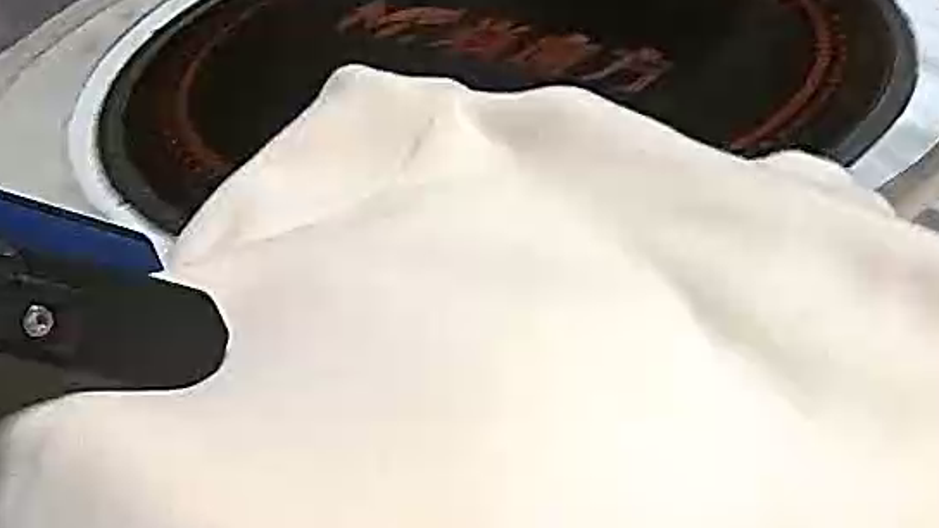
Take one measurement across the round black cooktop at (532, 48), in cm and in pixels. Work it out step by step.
True size ≈ 24.3 cm
Edge pixels: (111, 91), (898, 12)
Size in the image = sqrt((898 - 111)^2 + (91 - 12)^2) = 791 px
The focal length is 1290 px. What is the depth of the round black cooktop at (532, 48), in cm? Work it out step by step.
Depth = focal length * true size / size in the image = 1290 * 24.3 / 791 = 39.6 cm
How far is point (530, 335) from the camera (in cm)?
20.8
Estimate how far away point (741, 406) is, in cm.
19.2
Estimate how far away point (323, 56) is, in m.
0.379
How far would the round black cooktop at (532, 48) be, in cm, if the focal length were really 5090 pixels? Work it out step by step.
Depth = focal length * true size / size in the image = 5090 * 24.3 / 791 = 156.4 cm
